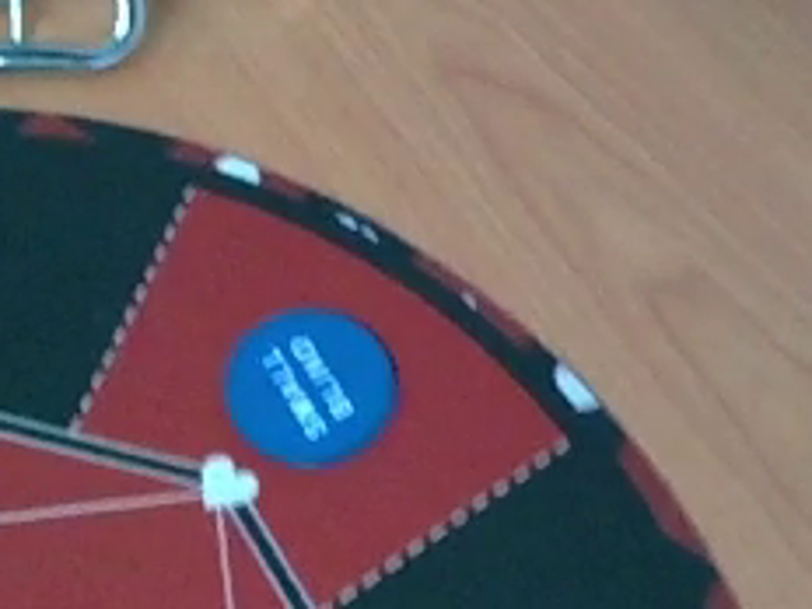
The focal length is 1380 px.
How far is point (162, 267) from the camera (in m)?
0.41
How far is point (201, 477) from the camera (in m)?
0.38
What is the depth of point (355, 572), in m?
0.37
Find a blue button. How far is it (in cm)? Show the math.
Pixel: (309, 376)
Edge pixels: (229, 388), (393, 388)
Apparent size = 393 - 229 = 164 px
Actual size ≈ 4.7 cm
Distance from the camera = focal length × actual size / apparent size = 1380 × 4.7 / 164 = 39.5 cm
